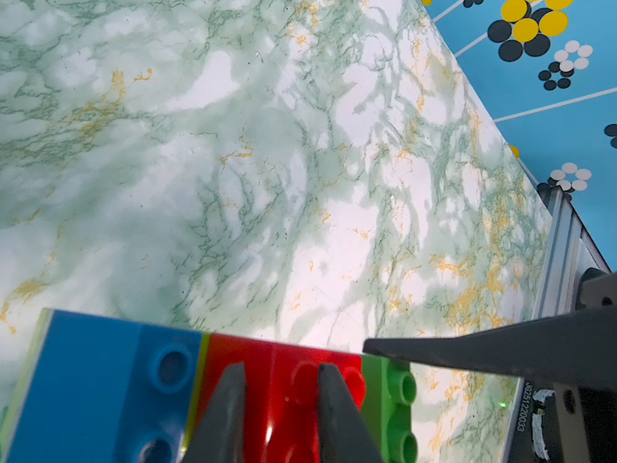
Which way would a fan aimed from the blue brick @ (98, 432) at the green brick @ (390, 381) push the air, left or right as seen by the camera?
right

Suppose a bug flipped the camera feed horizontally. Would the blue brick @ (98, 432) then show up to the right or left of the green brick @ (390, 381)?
right

